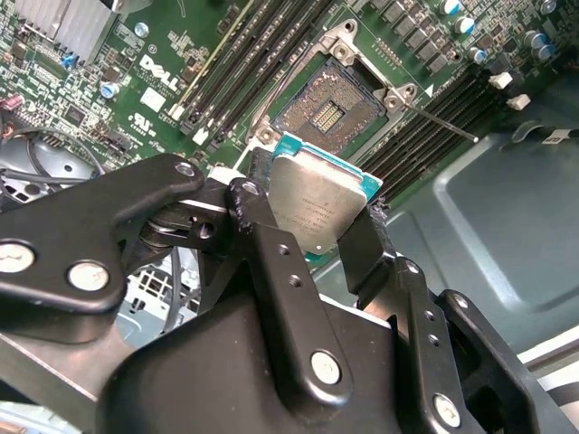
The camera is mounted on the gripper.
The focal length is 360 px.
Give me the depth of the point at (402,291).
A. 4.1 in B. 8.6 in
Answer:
A
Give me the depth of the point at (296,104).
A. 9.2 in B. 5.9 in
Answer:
A
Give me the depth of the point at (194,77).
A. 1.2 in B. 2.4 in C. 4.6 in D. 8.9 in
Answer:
D
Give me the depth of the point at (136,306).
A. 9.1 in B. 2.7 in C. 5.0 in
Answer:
A
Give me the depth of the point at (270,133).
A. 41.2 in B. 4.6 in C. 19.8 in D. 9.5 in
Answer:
D
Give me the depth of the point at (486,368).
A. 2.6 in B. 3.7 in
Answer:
B
